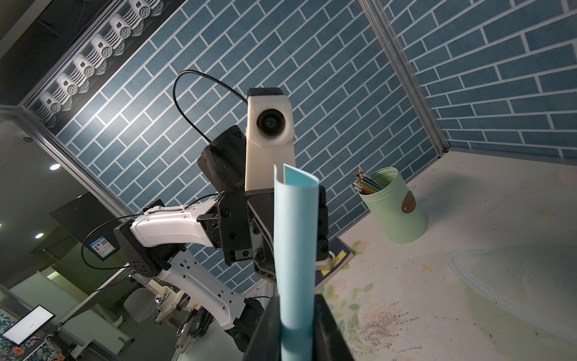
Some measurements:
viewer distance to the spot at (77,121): 0.616 m
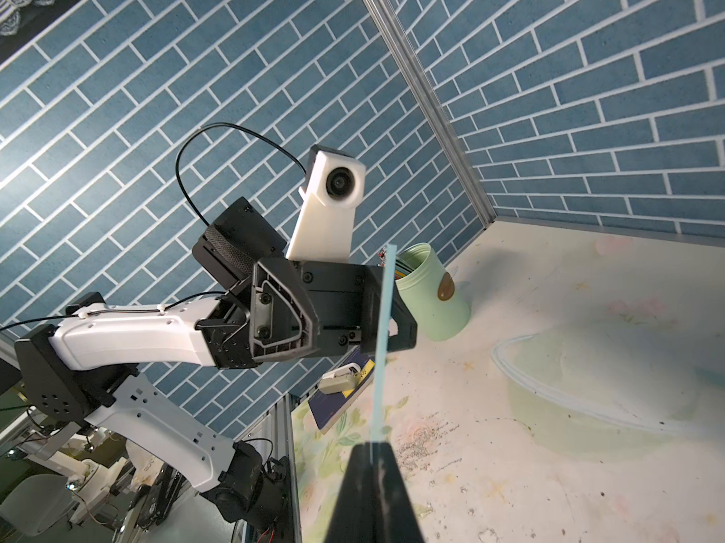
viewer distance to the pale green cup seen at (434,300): 0.563 m
